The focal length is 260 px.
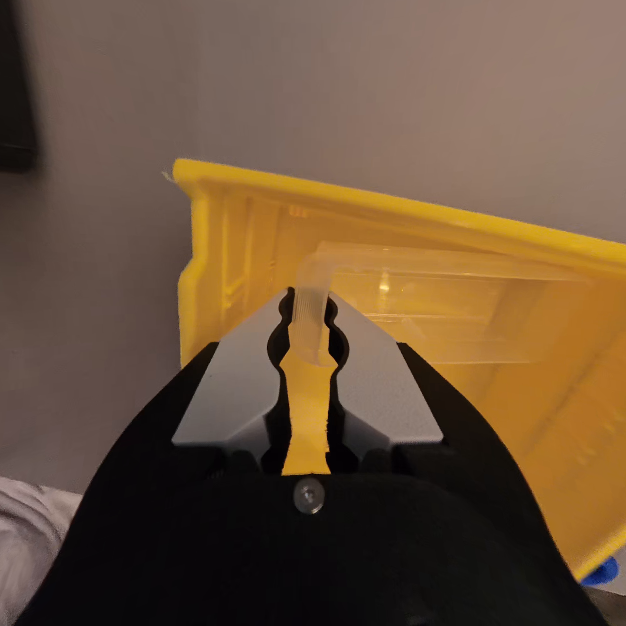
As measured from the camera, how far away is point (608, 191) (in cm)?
15.6

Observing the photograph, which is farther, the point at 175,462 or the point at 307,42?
the point at 307,42

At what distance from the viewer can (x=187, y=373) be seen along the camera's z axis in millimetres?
82

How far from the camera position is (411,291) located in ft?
0.571

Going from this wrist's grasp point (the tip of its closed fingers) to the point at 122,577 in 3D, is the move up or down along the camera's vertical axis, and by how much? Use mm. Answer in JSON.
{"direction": "down", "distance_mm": 54}

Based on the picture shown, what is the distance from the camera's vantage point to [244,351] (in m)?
0.091

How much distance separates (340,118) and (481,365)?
0.202m

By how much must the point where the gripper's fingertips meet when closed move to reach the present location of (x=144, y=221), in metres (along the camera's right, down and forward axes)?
(-0.115, -0.050, 0.028)

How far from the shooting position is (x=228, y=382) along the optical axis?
79 millimetres

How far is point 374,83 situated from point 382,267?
0.333ft

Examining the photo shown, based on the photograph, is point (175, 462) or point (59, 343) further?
point (59, 343)

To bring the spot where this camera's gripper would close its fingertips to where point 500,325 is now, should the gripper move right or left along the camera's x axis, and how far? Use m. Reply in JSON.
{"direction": "right", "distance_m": 0.130}

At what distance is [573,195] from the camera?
6.23 inches

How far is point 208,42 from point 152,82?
39 millimetres

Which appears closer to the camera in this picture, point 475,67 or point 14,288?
point 475,67

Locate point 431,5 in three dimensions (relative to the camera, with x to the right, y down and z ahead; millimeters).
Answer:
(59, -152, 130)

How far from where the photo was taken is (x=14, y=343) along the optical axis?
230 mm

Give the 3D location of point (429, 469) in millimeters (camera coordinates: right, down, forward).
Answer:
(26, 35, 58)

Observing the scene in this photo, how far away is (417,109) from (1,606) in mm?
644

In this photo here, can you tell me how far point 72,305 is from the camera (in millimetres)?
211

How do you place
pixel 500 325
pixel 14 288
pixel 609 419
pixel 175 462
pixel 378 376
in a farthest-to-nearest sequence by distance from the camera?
pixel 14 288 → pixel 500 325 → pixel 609 419 → pixel 378 376 → pixel 175 462

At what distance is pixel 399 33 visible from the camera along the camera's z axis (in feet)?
0.443

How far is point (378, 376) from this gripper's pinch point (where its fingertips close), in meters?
0.082

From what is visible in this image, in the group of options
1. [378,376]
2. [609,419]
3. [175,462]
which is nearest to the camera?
[175,462]

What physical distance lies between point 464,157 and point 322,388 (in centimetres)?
19.1

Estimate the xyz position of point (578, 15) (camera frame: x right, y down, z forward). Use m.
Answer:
(0.130, -0.145, 0.128)

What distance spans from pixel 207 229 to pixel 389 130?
0.127m
